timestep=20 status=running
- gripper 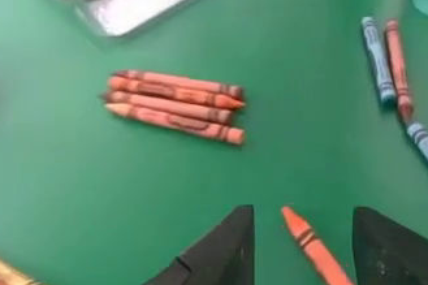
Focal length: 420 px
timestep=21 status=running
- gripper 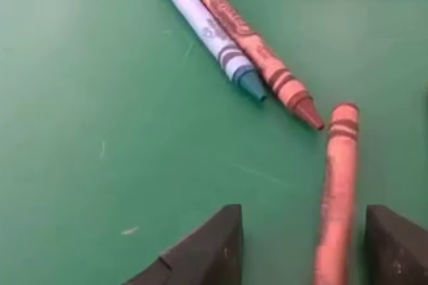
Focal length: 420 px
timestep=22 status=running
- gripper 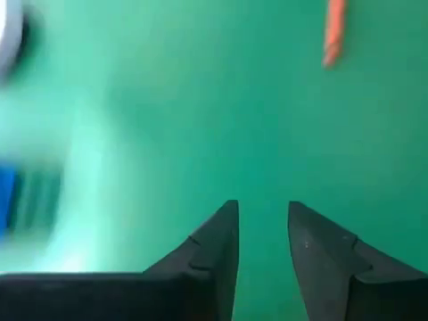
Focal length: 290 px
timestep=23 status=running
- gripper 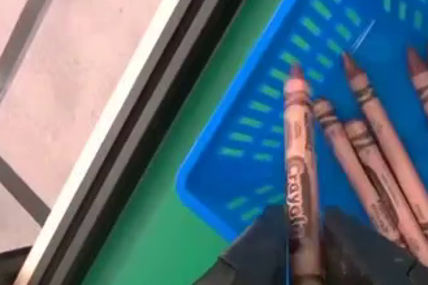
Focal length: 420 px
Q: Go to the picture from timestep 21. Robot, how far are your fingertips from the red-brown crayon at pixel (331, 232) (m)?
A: ~0.007 m
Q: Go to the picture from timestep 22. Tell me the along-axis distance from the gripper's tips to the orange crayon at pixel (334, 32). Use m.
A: ~0.150 m
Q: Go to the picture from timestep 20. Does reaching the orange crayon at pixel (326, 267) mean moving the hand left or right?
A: right
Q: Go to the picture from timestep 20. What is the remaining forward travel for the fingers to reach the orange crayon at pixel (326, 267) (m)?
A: ~0.062 m
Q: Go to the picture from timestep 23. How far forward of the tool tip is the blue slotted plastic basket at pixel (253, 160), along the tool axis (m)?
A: ~0.072 m
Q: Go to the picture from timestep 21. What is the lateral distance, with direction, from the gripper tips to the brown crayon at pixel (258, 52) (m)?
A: 0.013 m to the left
